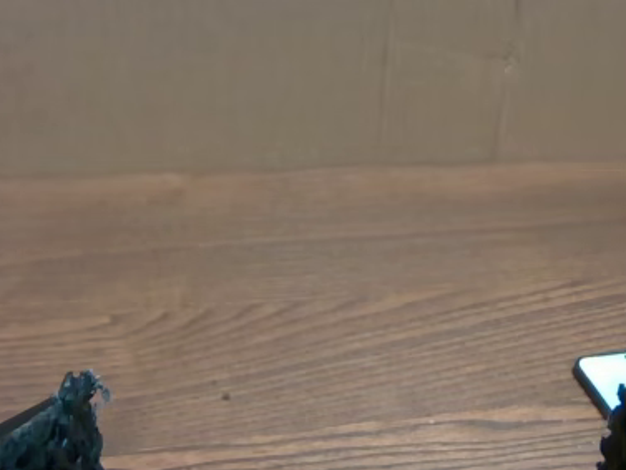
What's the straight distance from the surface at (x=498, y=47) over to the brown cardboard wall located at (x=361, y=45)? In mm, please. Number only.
157
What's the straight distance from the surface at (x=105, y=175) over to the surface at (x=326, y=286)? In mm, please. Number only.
322
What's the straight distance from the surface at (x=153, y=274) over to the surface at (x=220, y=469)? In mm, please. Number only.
199
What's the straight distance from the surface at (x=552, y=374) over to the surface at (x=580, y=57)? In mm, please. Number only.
426
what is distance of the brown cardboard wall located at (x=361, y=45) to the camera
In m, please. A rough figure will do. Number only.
0.57
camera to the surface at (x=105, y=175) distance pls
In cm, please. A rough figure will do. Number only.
62
